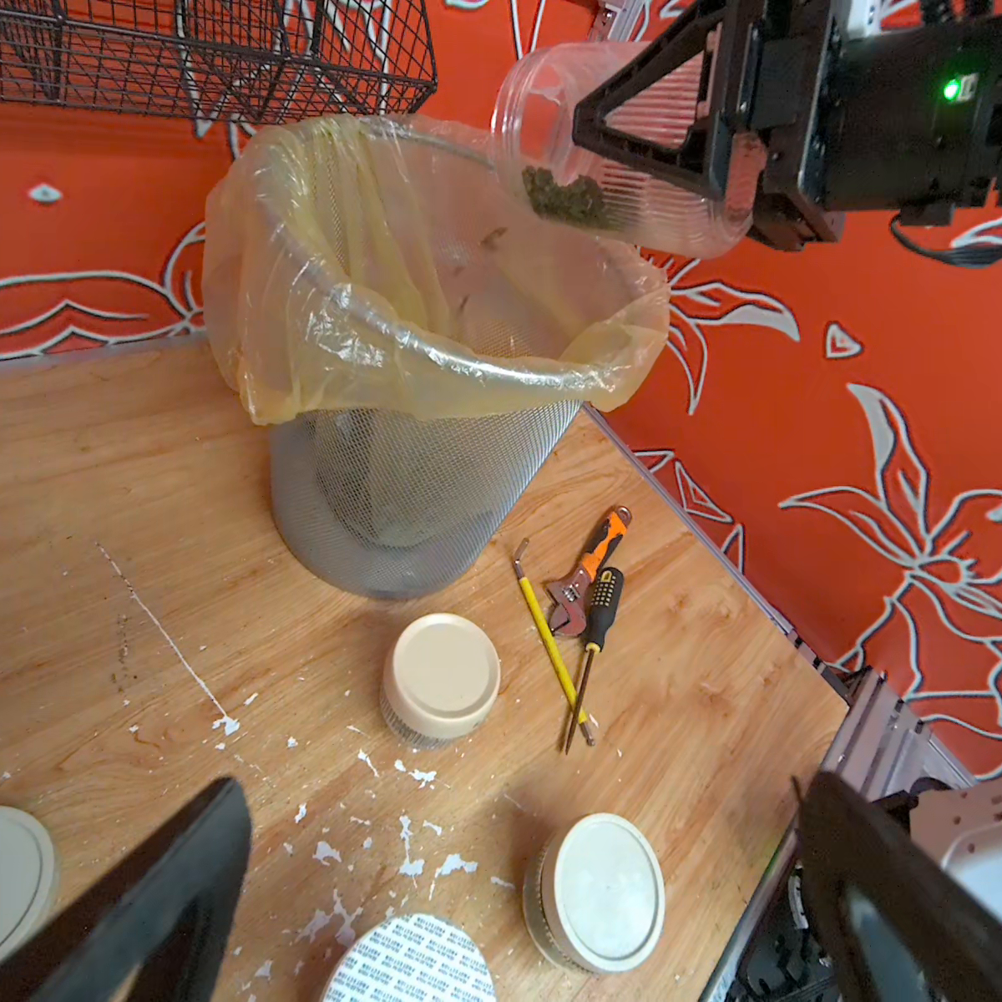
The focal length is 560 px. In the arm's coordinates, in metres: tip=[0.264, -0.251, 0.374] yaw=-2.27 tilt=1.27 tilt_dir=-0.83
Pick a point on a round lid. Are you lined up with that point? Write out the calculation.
Round lid: pixel (412, 958)
Spot straight below the gripper: (288, 997)
Error right in the picture ~ 0.042 m
Error up in the picture ~ 0.006 m
Picture right, in the arm's axes = (cos(yaw), sin(yaw)) = (cos(-2.27), sin(-2.27)) = (-0.644, -0.765)
Picture up, in the arm's axes = (-sin(yaw), cos(yaw)) = (0.765, -0.644)
Move = error right * picture right + error up * picture up = 0.042 * (-0.644, -0.765) + 0.006 * (0.765, -0.644) = (-0.022, -0.036) m
New position = tip + move = (0.264, -0.251) + (-0.022, -0.036) = (0.242, -0.287) m
Distance to move = sqrt((-0.022)**2 + (-0.036)**2) = 0.042 m
Lined up (within 0.02 m)? 0.042 >= 0.02, so no
